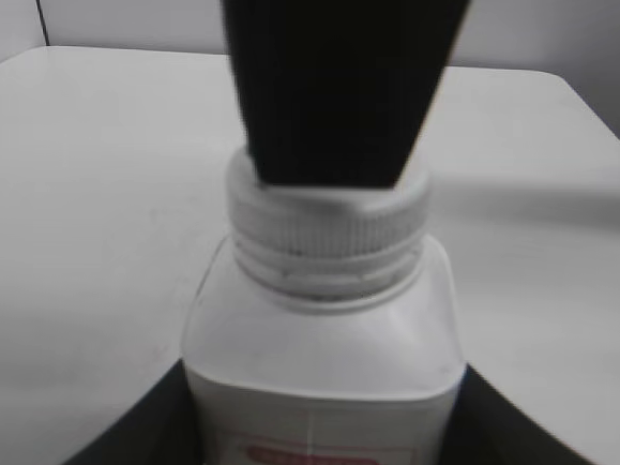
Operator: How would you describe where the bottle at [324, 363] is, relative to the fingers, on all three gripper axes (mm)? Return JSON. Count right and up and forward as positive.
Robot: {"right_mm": 1, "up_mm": 21, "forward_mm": -19}
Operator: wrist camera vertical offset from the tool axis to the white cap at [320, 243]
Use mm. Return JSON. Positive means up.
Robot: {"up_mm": 43}
